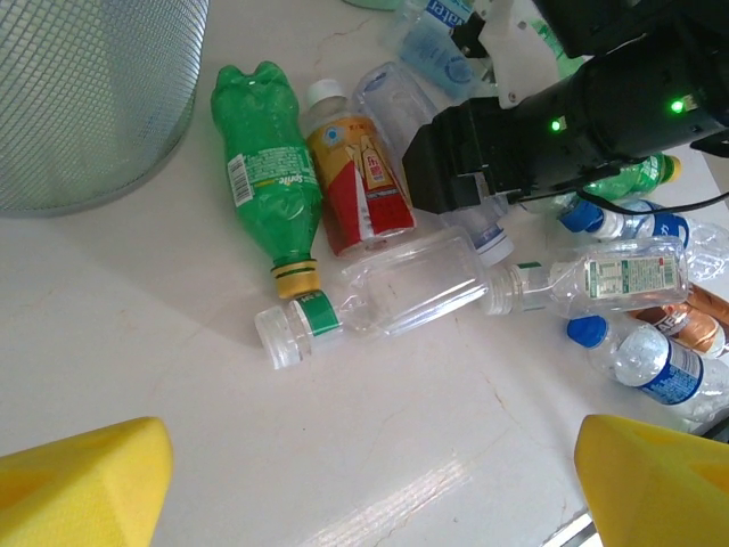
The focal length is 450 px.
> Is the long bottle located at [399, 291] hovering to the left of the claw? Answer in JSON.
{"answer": false}
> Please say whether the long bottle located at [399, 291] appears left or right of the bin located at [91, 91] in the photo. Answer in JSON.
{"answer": "right"}
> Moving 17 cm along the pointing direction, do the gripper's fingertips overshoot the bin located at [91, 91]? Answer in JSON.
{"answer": true}
